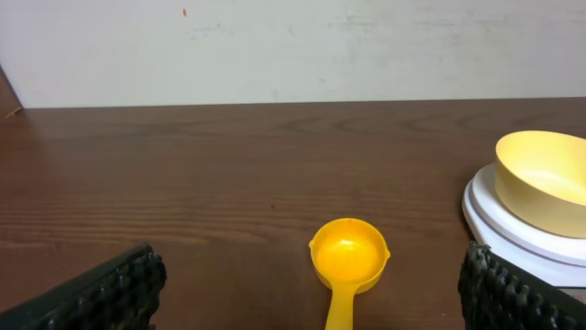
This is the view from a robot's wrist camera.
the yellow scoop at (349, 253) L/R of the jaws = right
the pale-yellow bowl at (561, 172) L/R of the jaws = right
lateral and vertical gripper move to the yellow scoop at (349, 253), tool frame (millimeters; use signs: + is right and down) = 33, 137
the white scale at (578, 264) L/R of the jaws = right
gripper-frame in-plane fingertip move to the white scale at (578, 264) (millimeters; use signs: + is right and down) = 220, 125
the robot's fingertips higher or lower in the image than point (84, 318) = higher
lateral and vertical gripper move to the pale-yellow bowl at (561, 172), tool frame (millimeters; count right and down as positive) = 256, 89
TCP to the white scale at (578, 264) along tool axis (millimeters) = 124
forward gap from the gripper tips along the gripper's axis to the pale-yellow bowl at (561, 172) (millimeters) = 214
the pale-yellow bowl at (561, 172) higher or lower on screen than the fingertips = higher
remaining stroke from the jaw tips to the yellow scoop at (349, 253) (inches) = 6
